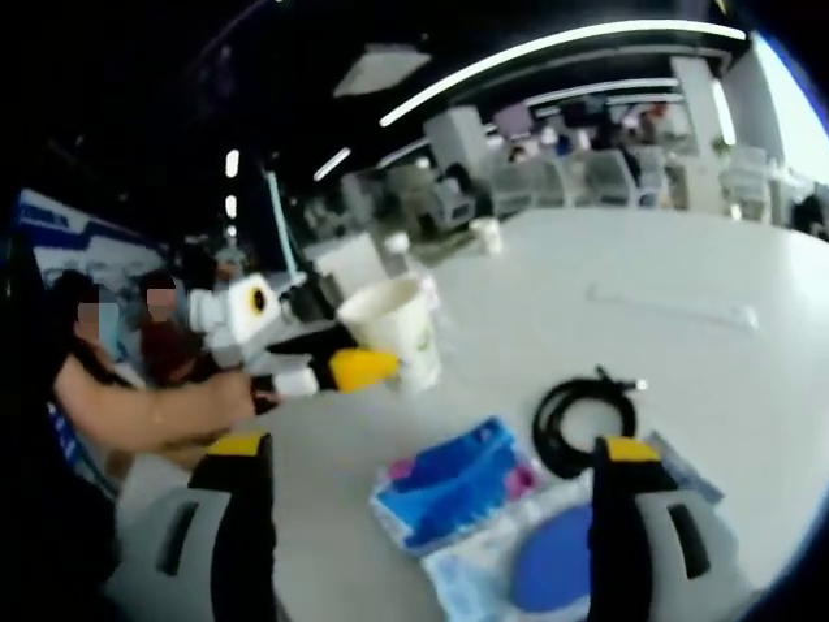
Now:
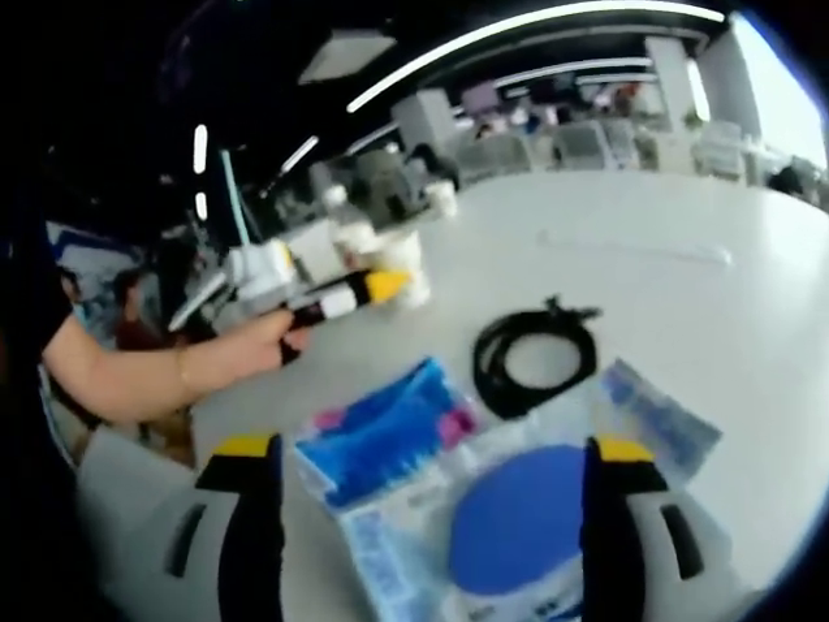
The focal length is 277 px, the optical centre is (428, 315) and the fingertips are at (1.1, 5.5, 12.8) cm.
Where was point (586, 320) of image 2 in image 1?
[629, 391]
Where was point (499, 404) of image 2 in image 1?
[556, 465]
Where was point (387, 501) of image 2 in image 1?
[463, 545]
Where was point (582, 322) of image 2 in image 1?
[626, 392]
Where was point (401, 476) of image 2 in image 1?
[471, 524]
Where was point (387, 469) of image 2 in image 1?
[458, 517]
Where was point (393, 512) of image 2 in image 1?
[469, 553]
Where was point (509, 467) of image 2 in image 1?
[565, 518]
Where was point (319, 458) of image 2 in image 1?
[397, 508]
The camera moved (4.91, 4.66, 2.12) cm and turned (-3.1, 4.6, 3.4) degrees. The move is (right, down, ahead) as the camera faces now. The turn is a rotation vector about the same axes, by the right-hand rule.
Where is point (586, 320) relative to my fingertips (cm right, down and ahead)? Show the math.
Same point in image 1: (629, 391)
Lens distortion: too large to triangulate
Estimated depth ≈ 22.8 cm
Right of the camera ≈ 14.7 cm
Down from the camera ≈ 0.4 cm
From the fingertips = (right, down, depth) - fingertips = (14.7, 0.4, 22.8) - (1.1, 5.5, 12.8) = (13.6, -5.1, 10.0) cm
Is that point where the fingertips would close? no
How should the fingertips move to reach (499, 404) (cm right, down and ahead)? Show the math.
Same point in image 1: (556, 465)
Lens distortion: too large to triangulate
Estimated depth ≈ 19.0 cm
Right of the camera ≈ 5.2 cm
Down from the camera ≈ 6.4 cm
From the fingertips = (right, down, depth) - fingertips = (5.2, 6.4, 19.0) - (1.1, 5.5, 12.8) = (4.1, 0.9, 6.2) cm
Is that point where the fingertips would close? no
